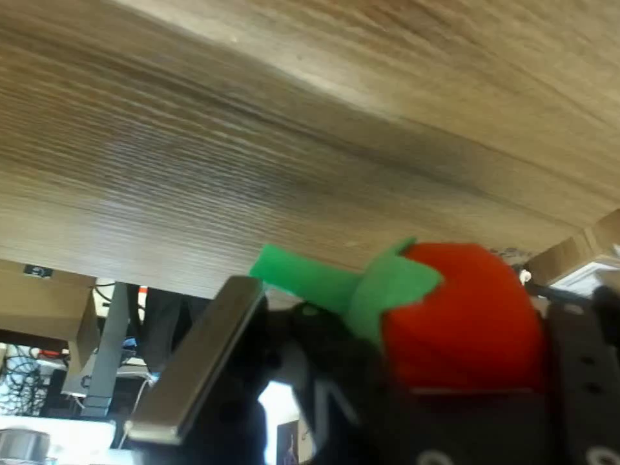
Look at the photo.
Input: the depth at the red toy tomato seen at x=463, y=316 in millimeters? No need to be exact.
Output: 116 mm
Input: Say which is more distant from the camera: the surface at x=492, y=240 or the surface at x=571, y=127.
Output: The surface at x=492, y=240
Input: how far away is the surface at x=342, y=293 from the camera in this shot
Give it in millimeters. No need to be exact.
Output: 132 mm
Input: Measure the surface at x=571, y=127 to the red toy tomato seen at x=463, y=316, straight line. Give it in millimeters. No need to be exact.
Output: 92 mm
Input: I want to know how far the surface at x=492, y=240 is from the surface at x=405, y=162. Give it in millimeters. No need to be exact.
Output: 72 mm
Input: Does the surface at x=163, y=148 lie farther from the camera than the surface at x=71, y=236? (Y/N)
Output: N
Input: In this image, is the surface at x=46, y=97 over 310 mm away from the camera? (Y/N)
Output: N
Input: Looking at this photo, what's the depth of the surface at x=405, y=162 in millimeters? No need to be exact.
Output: 178 mm
